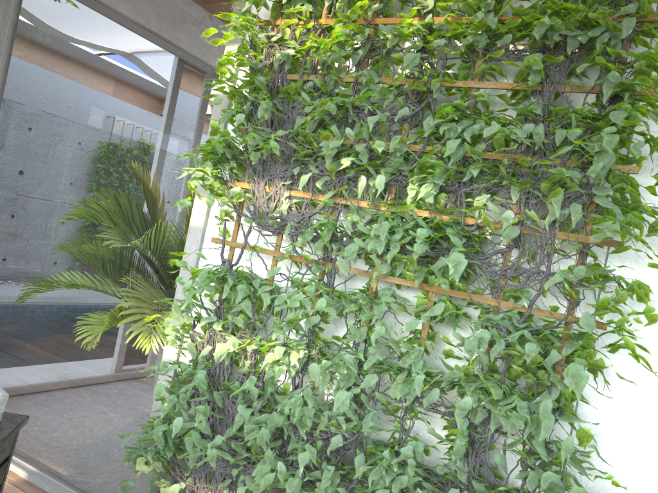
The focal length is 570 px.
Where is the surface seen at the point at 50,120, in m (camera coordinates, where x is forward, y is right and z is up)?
(2.97, -1.45, 0.66)

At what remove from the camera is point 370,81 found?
1851mm

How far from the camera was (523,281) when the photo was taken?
5.39 feet

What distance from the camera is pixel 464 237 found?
5.66 feet

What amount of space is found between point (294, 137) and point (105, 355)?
139 cm

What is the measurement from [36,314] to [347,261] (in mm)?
1764

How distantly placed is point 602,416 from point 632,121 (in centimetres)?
83

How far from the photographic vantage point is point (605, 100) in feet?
5.02

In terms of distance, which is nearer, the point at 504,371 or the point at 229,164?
the point at 504,371

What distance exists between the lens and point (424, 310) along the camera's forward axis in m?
1.74

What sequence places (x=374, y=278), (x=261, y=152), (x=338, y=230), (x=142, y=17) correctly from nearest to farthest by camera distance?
(x=374, y=278), (x=338, y=230), (x=261, y=152), (x=142, y=17)

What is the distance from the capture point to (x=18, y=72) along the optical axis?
314 cm

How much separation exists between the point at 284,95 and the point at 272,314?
32.0 inches

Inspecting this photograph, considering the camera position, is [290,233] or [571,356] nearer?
[571,356]

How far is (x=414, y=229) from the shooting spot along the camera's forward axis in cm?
178

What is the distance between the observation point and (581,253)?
5.22ft

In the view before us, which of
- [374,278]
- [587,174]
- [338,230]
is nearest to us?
[587,174]

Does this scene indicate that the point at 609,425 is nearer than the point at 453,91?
Yes

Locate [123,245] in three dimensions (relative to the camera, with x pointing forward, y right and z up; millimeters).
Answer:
(2640, -954, 4)

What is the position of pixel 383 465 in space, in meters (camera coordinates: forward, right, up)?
(1.73, 0.16, -0.67)

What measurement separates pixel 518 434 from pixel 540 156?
2.65ft

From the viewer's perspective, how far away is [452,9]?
6.04ft

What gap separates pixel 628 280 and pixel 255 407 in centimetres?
128
